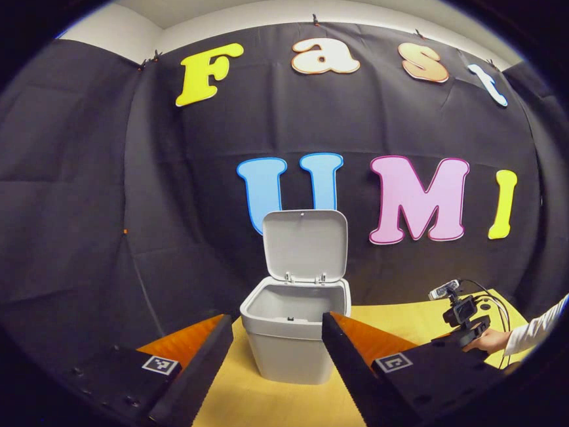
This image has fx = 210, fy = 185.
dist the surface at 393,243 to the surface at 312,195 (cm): 32.3
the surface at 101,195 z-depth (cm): 47.8
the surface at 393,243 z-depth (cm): 61.8
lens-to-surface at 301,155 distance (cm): 63.7
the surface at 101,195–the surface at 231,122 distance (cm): 52.1
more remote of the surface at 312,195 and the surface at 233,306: surface at 233,306
